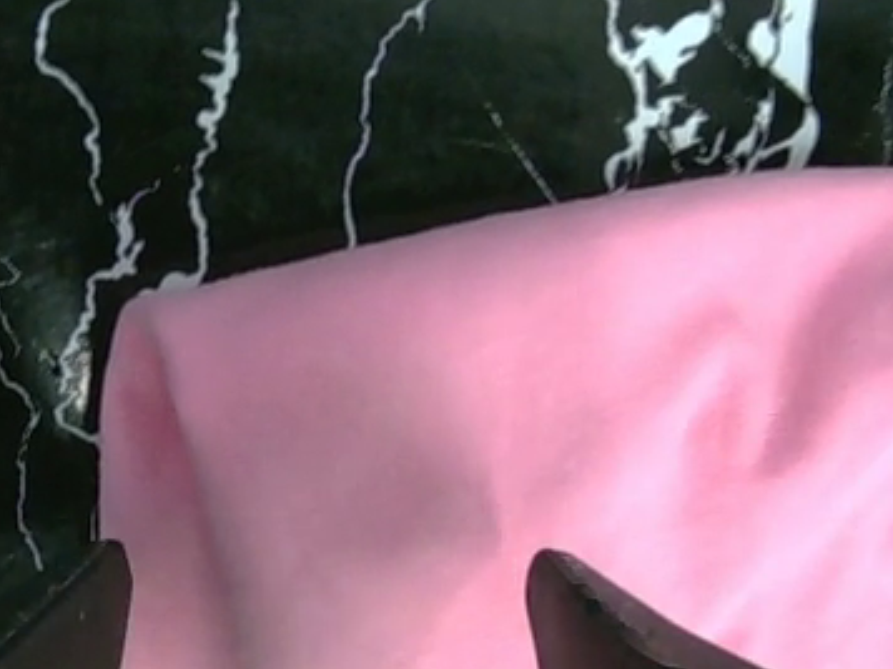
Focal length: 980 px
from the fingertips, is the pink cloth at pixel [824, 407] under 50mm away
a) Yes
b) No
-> b) No
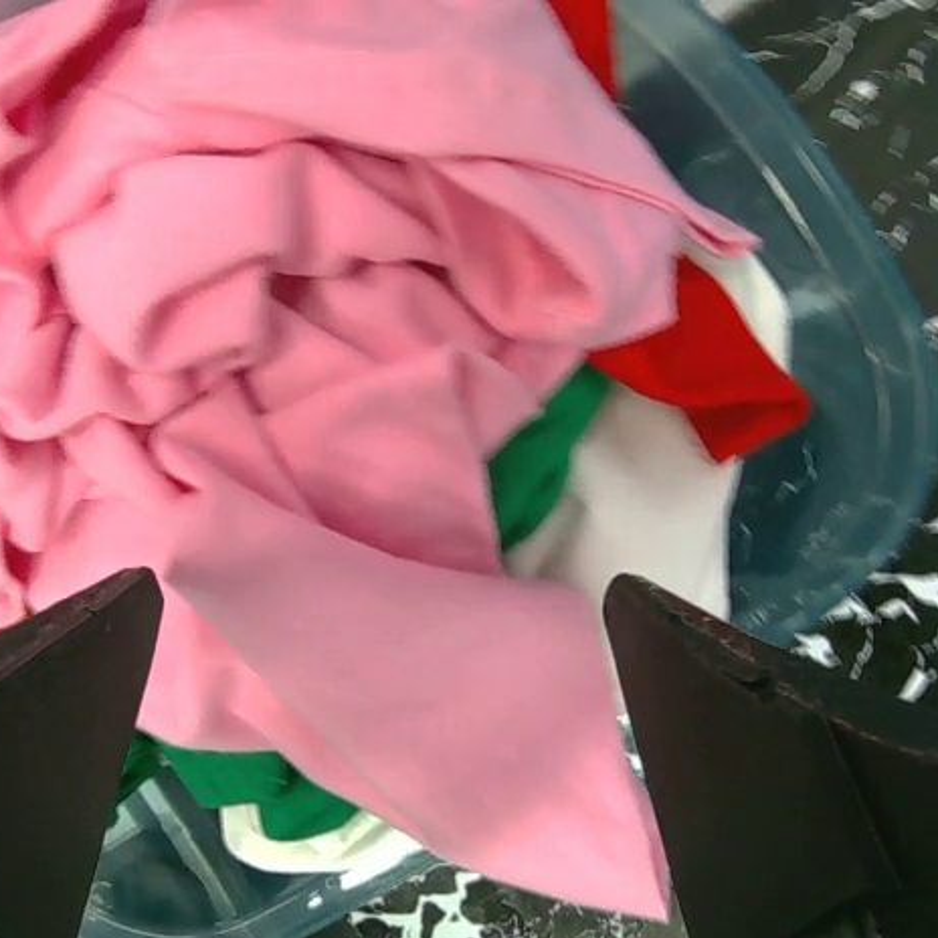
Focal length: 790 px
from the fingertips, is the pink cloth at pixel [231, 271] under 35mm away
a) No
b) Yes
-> a) No
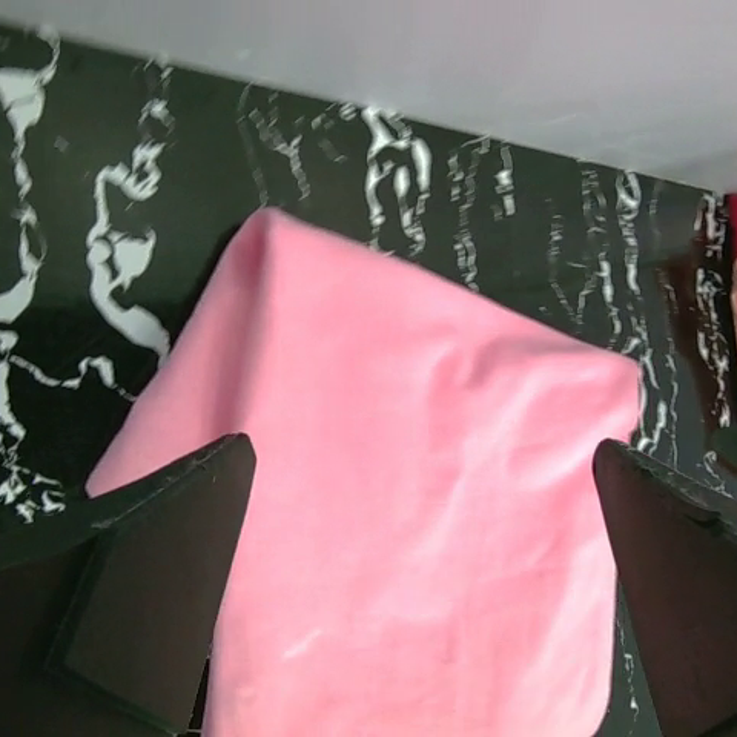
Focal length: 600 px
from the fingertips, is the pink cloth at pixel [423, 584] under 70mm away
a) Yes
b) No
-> b) No
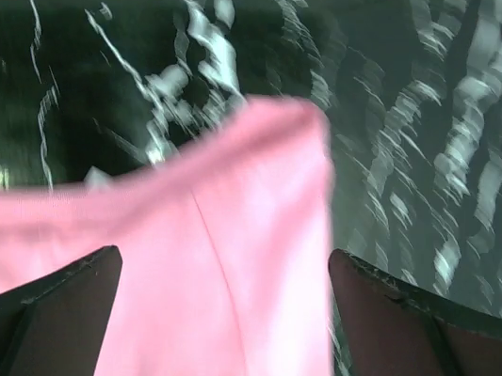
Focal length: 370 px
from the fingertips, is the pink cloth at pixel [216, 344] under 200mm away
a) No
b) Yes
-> b) Yes
